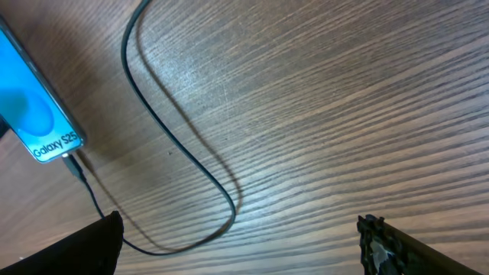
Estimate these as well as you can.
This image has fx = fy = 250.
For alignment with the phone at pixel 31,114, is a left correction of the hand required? yes
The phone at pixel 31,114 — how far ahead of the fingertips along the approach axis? 16.5 centimeters ahead.
